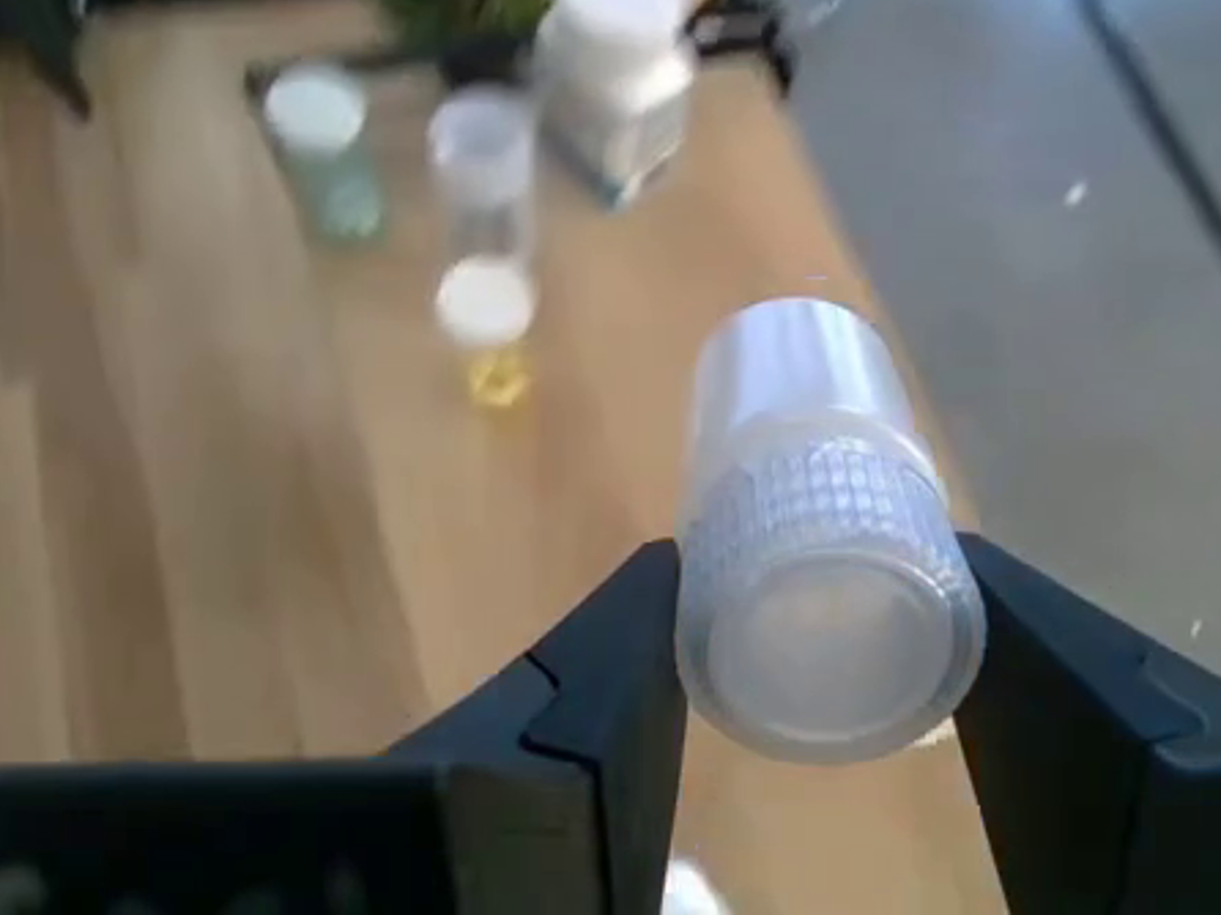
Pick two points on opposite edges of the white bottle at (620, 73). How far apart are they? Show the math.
Real size ≈ 5.4 cm
Edges: (535, 73), (693, 73)
Size in pixels = 693 − 535 = 158 px
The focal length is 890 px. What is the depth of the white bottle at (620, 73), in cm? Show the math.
Distance from the camera = focal length × real size / size in pixels = 890 × 5.4 / 158 = 30.4 cm
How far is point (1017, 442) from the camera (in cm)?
150.1
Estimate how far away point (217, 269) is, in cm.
45.7
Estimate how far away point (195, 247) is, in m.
0.459
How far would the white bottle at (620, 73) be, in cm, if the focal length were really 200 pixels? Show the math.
Distance from the camera = focal length × real size / size in pixels = 200 × 5.4 / 158 = 6.8 cm
